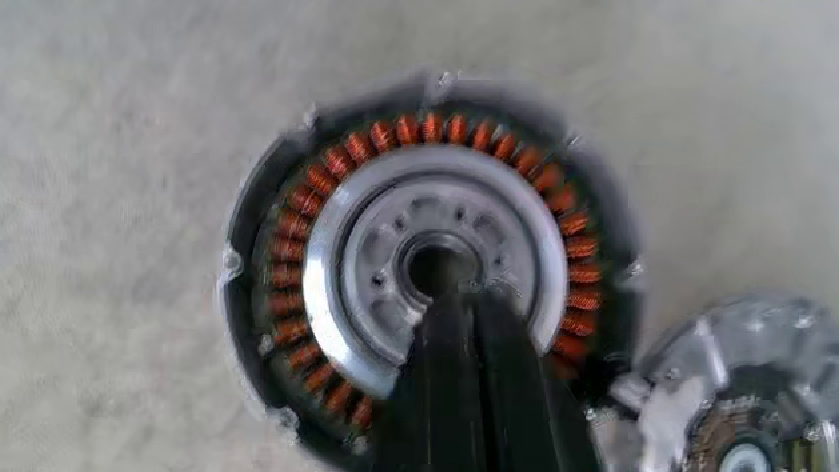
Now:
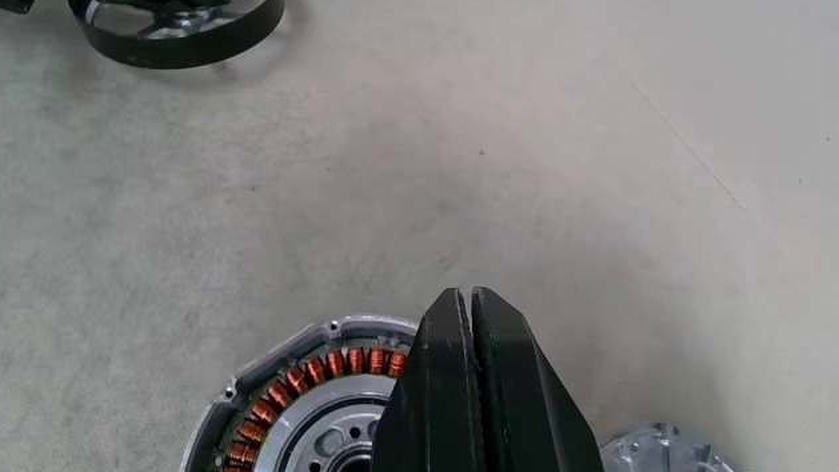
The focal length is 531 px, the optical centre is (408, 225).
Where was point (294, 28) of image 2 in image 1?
out of view
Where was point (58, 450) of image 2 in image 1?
[102, 154]
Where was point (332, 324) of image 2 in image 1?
[441, 76]
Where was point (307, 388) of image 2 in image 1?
[394, 146]
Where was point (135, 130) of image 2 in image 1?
out of view
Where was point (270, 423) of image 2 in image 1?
[342, 175]
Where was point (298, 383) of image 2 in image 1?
[384, 138]
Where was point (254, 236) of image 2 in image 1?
out of view
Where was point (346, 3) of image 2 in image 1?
out of view
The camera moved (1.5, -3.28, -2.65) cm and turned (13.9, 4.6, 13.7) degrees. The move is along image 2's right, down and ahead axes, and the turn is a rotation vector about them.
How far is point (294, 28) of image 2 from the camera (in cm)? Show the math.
Same point in image 1: out of view, so can't triangulate
Depth by eye ≈ 24.4 cm
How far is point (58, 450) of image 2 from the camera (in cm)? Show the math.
Same point in image 1: (102, 154)
Lens distortion: small
Without the rotation = (102, 154) rotated by (-13.9, -4.6, -13.7) degrees = (45, 367)
Parallax in y = 367 - 450 = -83 px
Pixels from centre = 367 - 225 = 142 px
Depth = (focal length · move down - pixels from centre · move ahead) / parallax = (531 · (-3.28) - 142 · (-2.65)) / (-83) = (-1741.68 - (-376.3)) / (-83) = -1365.38 / (-83) = 16.5 cm
